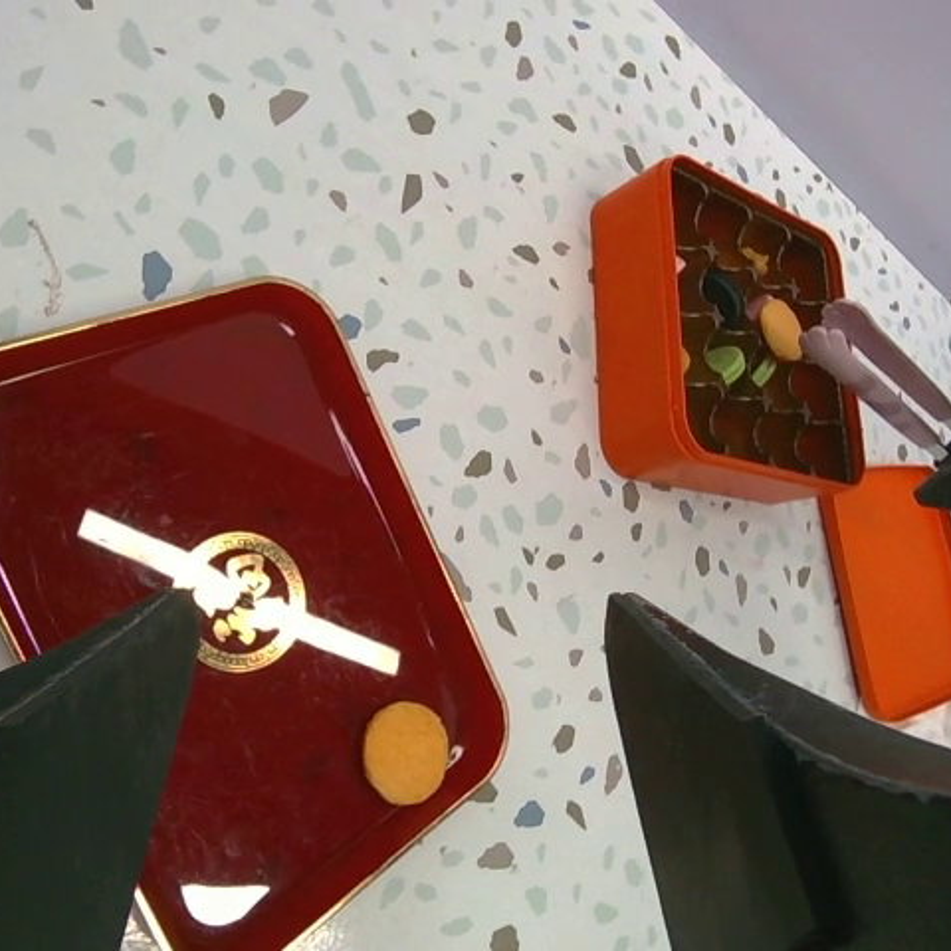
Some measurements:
Input: Would you say the orange box at pixel (779, 440) is left or right of the gripper?
Output: Right.
Input: Tell me how much farther the gripper must advance to line up with the orange box at pixel (779, 440). Use centimetres.
Output: 26.2 cm.
Input: What about the red tray at pixel (207, 417), within 28 cm of the jaw tips? Return a boolean.
Output: True
Input: The gripper tips — how far from the orange cookie at pixel (405, 738)? Use centimetres.
Output: 20.3 cm.
